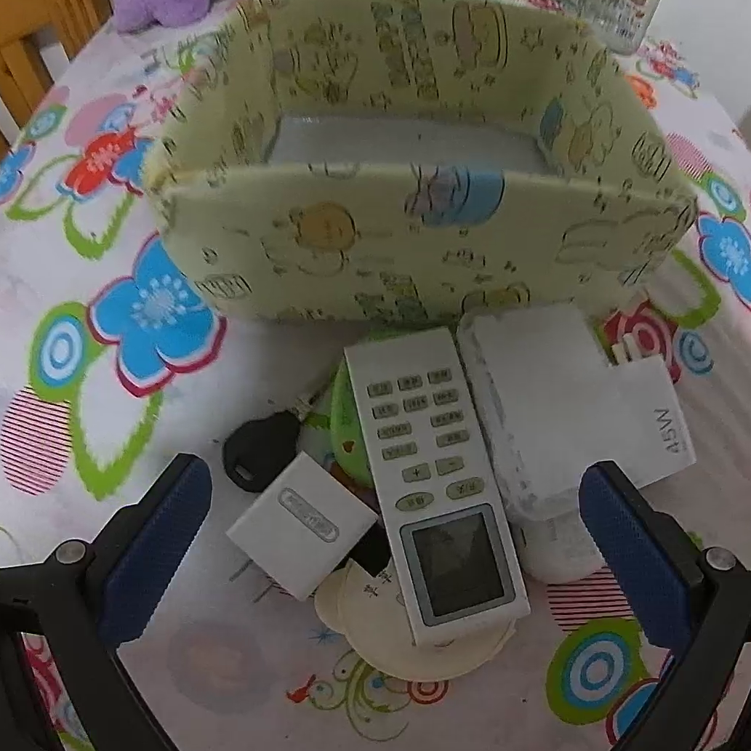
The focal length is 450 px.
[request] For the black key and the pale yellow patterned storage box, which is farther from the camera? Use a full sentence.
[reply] Seen from the camera, of the black key and the pale yellow patterned storage box the further one is the black key.
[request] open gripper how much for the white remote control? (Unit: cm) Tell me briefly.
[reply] The white remote control is roughly 4.2 centimeters across.
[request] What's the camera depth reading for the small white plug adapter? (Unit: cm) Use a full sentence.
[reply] From the viewpoint of this photo, the small white plug adapter is 15.0 centimeters away.
